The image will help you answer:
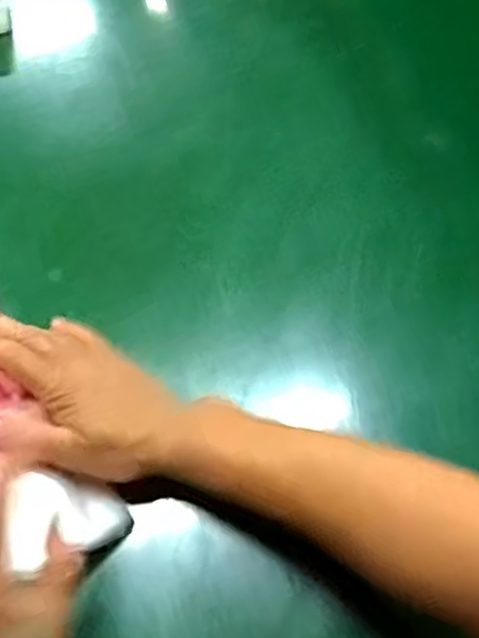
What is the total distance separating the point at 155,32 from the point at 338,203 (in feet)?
0.736

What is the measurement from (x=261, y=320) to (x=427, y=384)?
119 millimetres

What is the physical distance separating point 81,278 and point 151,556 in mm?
201

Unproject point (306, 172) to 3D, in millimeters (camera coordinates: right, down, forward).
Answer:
(49, -110, 543)

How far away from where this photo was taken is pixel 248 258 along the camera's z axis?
1.658 feet

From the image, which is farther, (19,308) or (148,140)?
(148,140)

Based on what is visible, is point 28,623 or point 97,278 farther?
point 97,278

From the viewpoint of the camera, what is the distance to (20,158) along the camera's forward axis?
1.747ft

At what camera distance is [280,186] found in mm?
536

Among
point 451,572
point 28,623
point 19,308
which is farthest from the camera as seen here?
point 19,308

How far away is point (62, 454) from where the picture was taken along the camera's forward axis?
369 millimetres

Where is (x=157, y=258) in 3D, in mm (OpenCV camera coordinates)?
(-62, -42, 503)

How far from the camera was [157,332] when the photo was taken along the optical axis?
1.557 feet

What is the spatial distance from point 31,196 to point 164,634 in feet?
1.061

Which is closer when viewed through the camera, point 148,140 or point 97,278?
point 97,278

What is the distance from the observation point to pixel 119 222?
0.515m

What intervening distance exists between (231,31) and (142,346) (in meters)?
0.311

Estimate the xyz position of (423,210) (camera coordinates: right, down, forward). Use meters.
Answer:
(0.132, -0.078, 0.524)

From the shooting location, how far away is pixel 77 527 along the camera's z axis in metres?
0.384

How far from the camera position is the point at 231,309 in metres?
0.487

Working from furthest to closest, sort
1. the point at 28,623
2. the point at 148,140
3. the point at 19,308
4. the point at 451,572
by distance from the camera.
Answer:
1. the point at 148,140
2. the point at 19,308
3. the point at 451,572
4. the point at 28,623

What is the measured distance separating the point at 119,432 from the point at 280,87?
1.178 feet

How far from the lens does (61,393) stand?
385mm
